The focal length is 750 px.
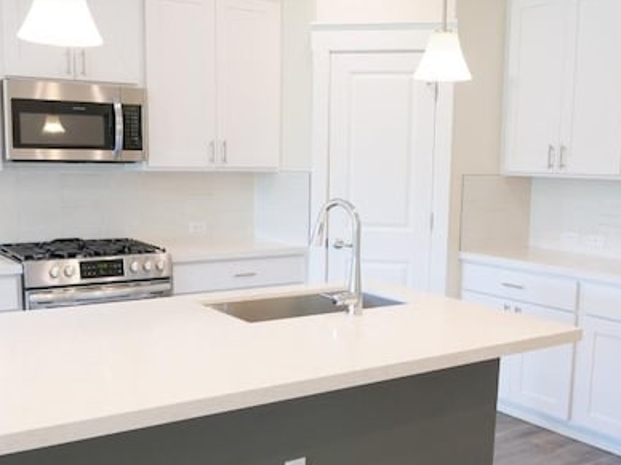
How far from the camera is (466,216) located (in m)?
4.55

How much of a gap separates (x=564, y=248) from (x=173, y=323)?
3011 mm

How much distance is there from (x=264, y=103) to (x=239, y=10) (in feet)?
1.84

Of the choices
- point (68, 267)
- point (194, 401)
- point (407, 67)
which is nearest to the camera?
point (194, 401)

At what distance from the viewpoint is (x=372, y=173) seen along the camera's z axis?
4522 mm

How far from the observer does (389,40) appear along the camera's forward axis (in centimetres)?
440

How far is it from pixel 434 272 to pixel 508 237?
0.64 m

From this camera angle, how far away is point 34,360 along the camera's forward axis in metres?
2.03

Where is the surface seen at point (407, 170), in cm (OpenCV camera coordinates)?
(58, -37, 450)

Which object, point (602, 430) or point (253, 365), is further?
point (602, 430)

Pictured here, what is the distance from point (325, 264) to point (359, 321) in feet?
6.73

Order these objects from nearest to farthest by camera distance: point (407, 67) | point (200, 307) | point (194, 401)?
point (194, 401) < point (200, 307) < point (407, 67)

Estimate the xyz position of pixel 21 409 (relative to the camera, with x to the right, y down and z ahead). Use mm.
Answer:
(-637, 392, 1644)

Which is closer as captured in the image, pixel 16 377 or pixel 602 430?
pixel 16 377

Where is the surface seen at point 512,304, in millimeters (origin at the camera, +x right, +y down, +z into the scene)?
(1157, 413, 4270)

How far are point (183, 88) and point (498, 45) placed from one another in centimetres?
191

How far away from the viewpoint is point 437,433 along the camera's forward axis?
2652 millimetres

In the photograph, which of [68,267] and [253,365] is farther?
[68,267]

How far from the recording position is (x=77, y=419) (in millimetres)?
1603

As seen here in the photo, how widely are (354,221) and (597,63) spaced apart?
2.19 meters

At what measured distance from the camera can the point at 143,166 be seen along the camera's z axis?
4335mm

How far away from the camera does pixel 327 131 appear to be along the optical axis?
454cm

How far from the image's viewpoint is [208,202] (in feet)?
16.3
